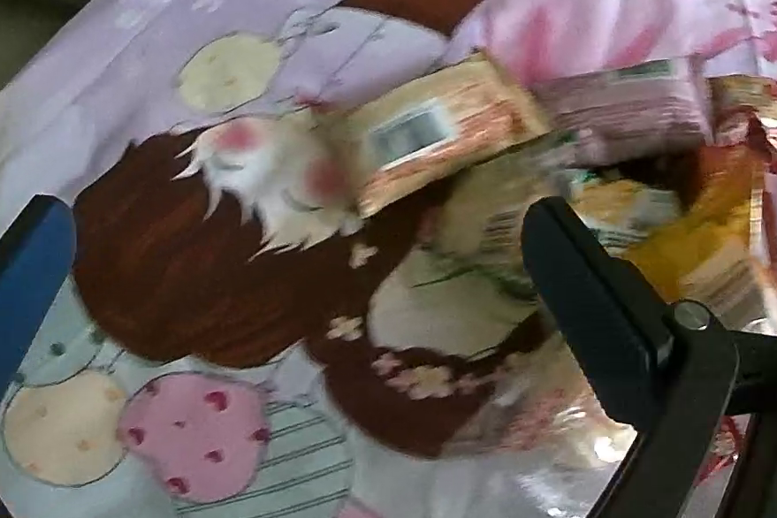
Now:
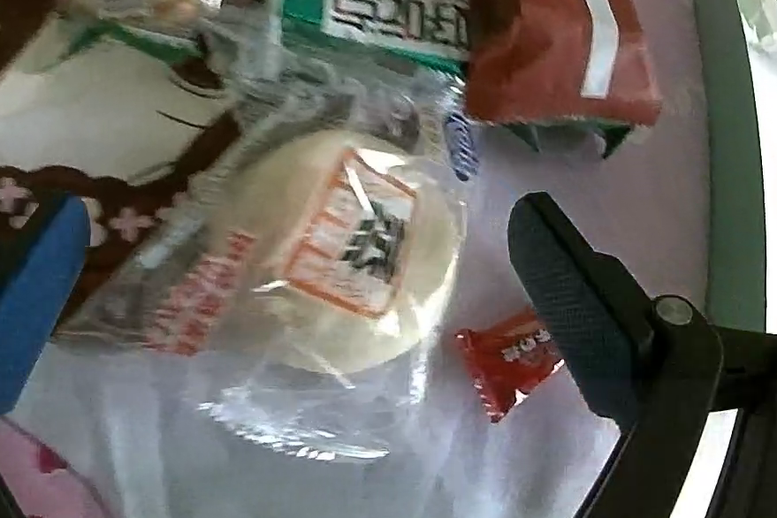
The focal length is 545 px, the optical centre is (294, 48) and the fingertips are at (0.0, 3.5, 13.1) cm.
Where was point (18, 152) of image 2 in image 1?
[394, 337]
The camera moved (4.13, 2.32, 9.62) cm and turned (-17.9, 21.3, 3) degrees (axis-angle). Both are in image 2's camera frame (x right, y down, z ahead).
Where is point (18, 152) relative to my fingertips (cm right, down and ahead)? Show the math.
In image 1: (394, 337)
Lens distortion: too large to triangulate
Estimated depth ≈ 13.7 cm
Right of the camera ≈ -7.8 cm
Down from the camera ≈ 2.9 cm
From the fingertips = (right, down, depth) − fingertips = (-7.8, 2.9, 13.7) − (0.0, 3.5, 13.1) = (-7.8, -0.6, 0.6) cm
Would closing now pinch that exact spot? no
